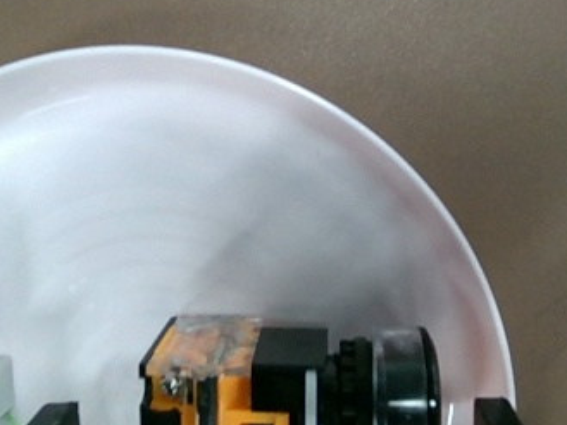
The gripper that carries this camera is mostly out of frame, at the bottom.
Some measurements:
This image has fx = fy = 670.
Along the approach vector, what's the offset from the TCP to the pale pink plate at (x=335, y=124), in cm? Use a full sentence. Along the gripper's pointing direction, the pale pink plate at (x=335, y=124) lies ahead of the fingertips by 1.0 centimeters.
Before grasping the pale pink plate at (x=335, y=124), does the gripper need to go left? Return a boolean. False
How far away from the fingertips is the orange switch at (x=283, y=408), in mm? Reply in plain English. Straight-line range from the fingertips to the orange switch at (x=283, y=408): 15 millimeters.
